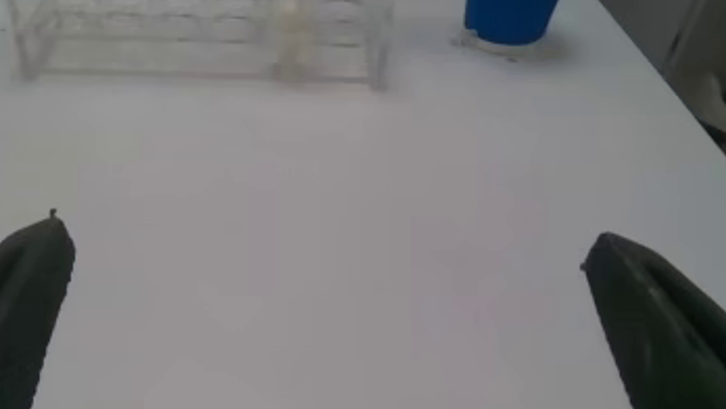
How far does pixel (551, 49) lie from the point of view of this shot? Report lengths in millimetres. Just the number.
530
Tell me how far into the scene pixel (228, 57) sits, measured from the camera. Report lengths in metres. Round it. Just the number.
0.46
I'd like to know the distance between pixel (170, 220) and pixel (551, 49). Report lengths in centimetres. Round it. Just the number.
33
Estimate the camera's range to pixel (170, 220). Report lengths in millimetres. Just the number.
335
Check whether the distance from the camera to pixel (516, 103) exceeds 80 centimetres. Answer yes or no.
No
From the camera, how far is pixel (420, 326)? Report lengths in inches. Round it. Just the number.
12
